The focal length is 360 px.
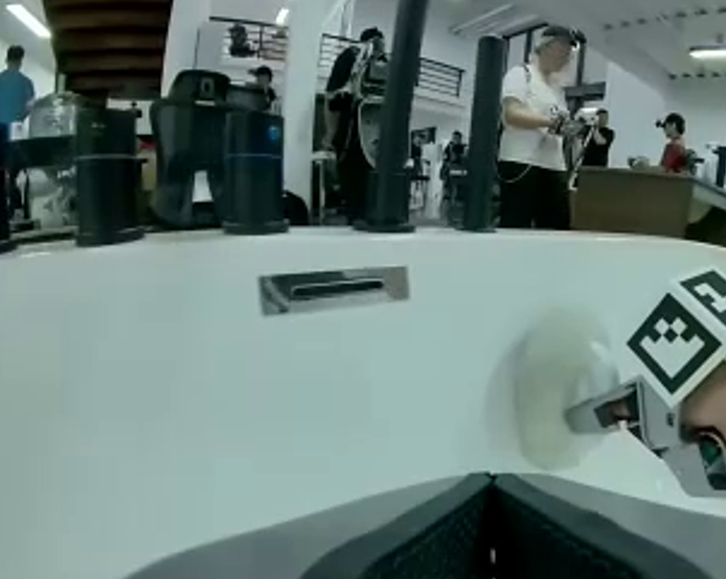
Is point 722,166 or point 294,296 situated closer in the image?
point 294,296

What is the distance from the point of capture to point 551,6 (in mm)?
2907

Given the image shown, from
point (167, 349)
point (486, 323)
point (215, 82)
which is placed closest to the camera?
point (167, 349)

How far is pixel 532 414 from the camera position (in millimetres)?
344

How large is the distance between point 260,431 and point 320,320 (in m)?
0.09

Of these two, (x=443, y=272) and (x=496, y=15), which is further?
(x=496, y=15)

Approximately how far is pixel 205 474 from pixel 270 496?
52 mm

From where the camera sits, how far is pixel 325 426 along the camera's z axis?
279 millimetres

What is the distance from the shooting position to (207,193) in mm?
1970

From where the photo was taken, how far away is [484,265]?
312 millimetres

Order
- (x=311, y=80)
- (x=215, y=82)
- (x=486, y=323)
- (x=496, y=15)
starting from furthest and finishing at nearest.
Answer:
(x=496, y=15) > (x=311, y=80) > (x=215, y=82) > (x=486, y=323)

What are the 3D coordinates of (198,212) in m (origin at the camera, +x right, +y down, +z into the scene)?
(-0.876, -0.396, 1.955)

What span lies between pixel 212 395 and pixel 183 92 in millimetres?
1971

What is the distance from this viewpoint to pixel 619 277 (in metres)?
0.38

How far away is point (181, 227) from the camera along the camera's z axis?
6.351 ft

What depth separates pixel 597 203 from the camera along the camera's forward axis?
109.4cm

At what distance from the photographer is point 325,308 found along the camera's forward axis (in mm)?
271

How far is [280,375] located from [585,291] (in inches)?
12.95

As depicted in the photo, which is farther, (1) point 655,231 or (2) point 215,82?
(2) point 215,82

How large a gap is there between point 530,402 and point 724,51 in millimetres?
4597

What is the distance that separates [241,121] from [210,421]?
8.14 inches

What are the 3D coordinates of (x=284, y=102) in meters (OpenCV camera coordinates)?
(-0.593, -1.281, 2.476)

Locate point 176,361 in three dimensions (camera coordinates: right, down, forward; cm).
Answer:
(-12.5, 4.6, 24.3)
